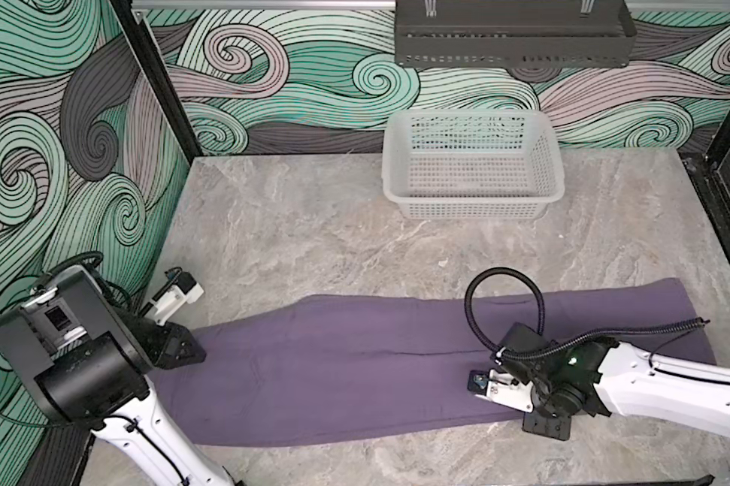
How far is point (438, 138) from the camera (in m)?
1.218
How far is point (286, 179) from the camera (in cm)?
119.8
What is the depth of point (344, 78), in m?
1.124
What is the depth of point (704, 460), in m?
0.820
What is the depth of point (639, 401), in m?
0.555
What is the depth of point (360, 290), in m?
1.016
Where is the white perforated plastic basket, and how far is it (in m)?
(435, 164), 1.219 m
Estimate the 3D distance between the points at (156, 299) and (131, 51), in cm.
49.4
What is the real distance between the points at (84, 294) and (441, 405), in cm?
53.9
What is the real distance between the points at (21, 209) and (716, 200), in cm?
128.3
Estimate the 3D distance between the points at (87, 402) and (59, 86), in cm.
54.2
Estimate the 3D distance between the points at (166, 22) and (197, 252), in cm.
44.0
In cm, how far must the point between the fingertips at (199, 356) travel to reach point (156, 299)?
13.6
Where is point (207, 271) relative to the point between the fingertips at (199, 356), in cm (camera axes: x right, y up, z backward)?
-3.7, 12.7, -12.4
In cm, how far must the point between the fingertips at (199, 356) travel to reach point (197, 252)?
23.8
